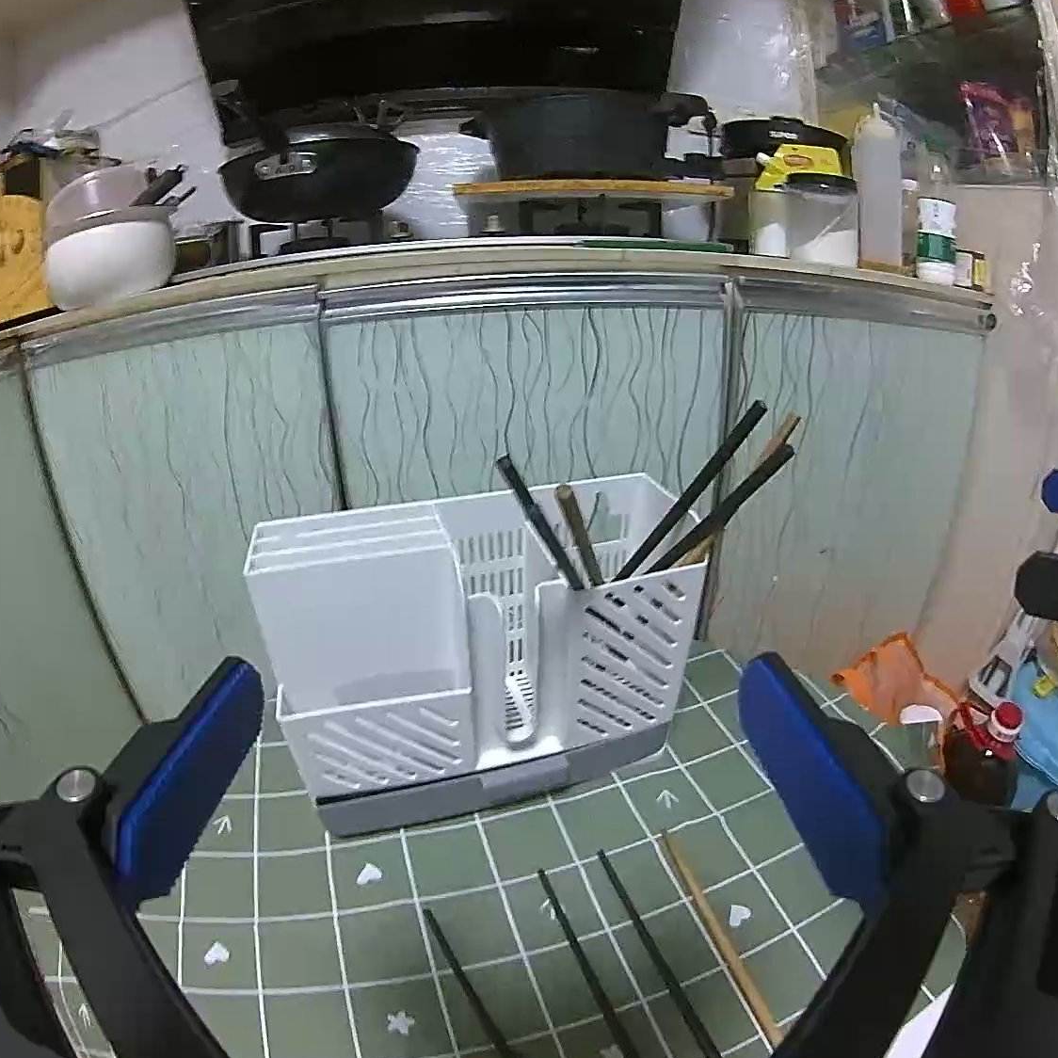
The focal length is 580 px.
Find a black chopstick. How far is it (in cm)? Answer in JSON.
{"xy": [751, 419], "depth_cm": 28.0}
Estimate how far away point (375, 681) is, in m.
0.297
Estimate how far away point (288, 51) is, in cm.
77.6
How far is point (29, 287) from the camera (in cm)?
68.5
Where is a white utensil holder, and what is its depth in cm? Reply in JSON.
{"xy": [427, 639], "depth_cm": 29.2}
